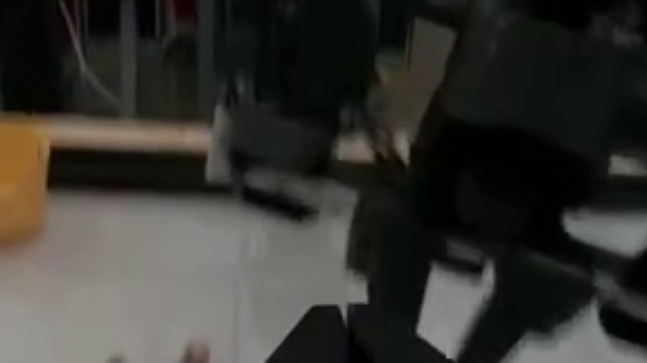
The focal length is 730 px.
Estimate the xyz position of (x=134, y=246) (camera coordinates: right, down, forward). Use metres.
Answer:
(-0.136, 0.047, 0.510)

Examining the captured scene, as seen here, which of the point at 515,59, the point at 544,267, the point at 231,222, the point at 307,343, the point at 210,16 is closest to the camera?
the point at 307,343

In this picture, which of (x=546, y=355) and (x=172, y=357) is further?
(x=546, y=355)

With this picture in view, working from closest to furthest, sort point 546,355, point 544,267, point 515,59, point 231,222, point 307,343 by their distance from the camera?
point 307,343 → point 515,59 → point 544,267 → point 546,355 → point 231,222

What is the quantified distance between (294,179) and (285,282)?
0.24m

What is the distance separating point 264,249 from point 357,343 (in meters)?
0.44

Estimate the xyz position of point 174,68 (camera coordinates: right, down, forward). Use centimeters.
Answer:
(-72.0, -53.8, 348.4)

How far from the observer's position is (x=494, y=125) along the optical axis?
0.675 feet

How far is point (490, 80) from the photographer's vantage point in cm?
20.3

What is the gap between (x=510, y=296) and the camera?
0.23 metres

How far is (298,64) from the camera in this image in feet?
1.83

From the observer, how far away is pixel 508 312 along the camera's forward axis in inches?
8.99

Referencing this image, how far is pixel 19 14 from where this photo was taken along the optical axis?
154.9 cm

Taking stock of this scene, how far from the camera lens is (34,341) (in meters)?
0.40

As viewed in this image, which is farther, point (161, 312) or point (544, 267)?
point (161, 312)

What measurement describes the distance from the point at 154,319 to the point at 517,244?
26.4 cm

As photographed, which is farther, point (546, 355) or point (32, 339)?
point (546, 355)

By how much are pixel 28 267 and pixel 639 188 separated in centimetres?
51.5

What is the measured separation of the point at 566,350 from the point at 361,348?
0.39 m

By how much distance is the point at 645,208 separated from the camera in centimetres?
65.1

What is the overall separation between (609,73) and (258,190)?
0.12 meters

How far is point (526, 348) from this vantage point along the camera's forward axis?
1.441ft

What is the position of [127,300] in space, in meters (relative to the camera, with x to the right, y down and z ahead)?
(-0.123, 0.075, 0.446)
